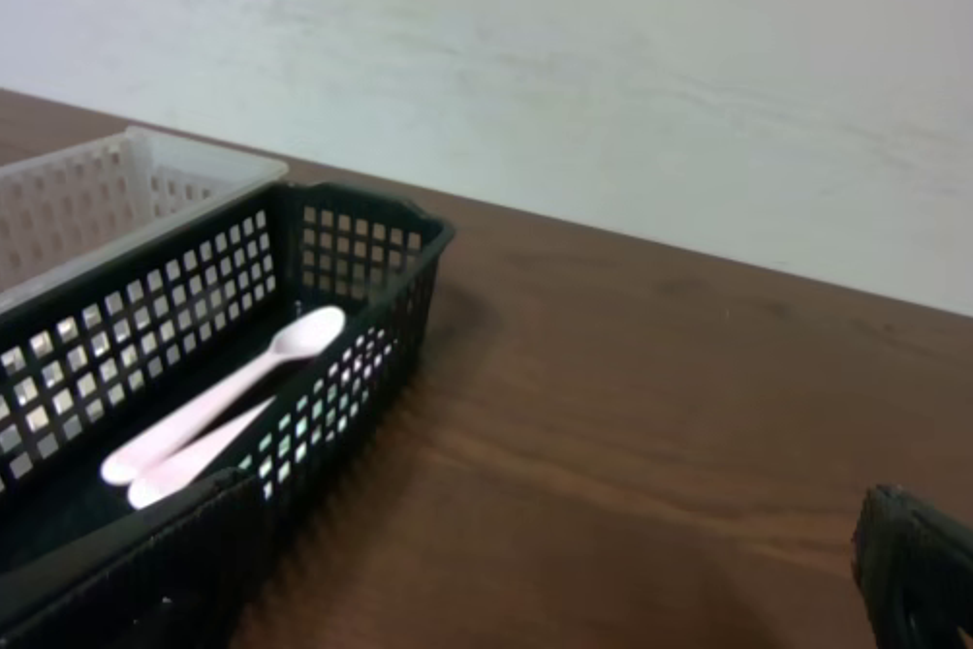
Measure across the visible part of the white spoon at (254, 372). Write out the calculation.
Actual size ≈ 15.2 cm
Edge pixels: (103, 476), (342, 313)
Size in pixels = sqrt((342 - 103)^2 + (476 - 313)^2) = 289 px
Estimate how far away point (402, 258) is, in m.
0.383
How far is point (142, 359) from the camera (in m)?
0.308
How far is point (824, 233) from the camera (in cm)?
55.0
